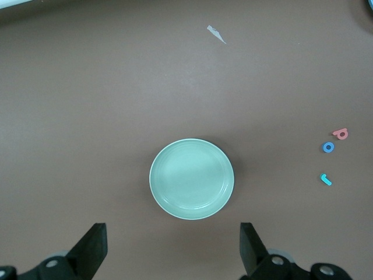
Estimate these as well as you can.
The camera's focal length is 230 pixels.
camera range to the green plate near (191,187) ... 55.0 cm
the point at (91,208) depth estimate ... 57.3 cm
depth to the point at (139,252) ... 58.8 cm
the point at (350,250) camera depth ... 56.9 cm
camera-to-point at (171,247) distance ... 58.2 cm
